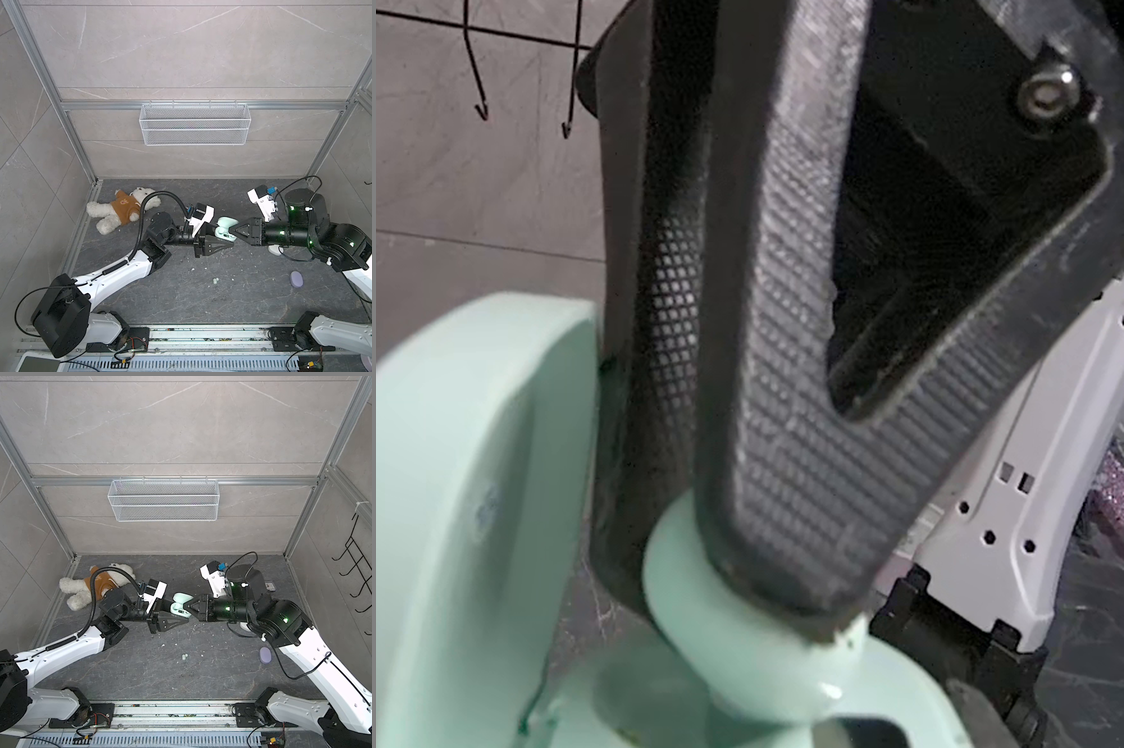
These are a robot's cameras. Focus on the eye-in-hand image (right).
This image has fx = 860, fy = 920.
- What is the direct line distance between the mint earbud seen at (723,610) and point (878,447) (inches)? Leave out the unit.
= 0.7
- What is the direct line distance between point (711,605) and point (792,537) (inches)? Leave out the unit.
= 0.3
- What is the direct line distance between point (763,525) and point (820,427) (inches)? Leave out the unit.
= 0.4
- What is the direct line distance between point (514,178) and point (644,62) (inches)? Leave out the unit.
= 21.9
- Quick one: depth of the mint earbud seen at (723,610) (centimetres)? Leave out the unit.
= 7.5
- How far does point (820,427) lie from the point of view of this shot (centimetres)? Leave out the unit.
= 7.6
